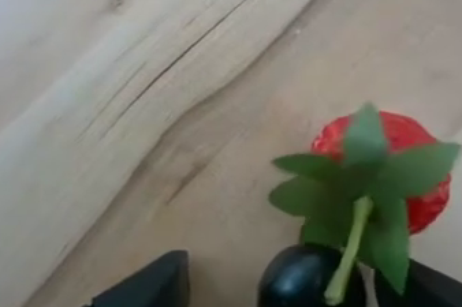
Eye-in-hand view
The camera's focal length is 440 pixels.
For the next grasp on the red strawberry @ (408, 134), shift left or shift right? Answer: right
